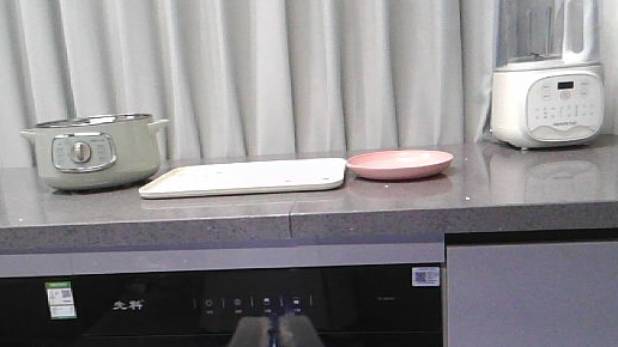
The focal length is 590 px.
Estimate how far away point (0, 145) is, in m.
1.644
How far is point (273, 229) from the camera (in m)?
0.902
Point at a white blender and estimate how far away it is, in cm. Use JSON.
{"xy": [550, 58], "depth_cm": 126.5}
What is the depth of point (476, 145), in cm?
139.7
